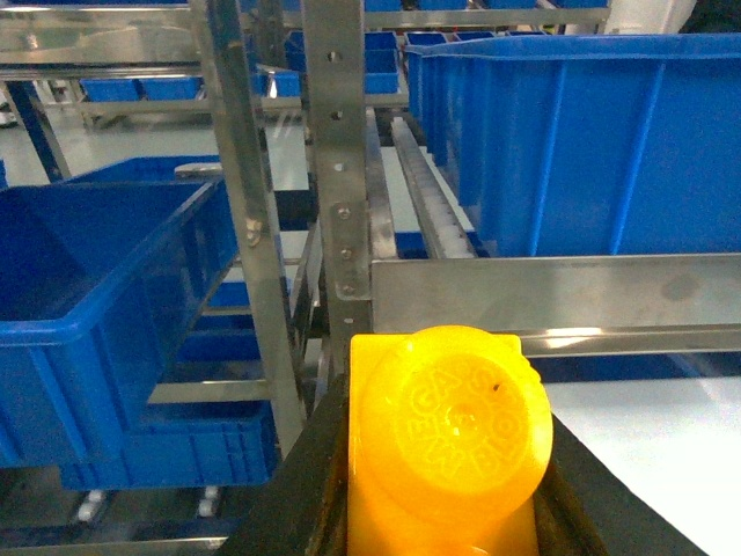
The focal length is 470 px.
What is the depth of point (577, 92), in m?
0.320
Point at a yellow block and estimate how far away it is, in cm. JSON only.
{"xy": [452, 425], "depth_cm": 6.9}
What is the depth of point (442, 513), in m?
0.067
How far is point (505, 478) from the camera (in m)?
0.063
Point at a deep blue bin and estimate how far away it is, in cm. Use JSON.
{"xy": [199, 445], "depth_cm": 86.6}
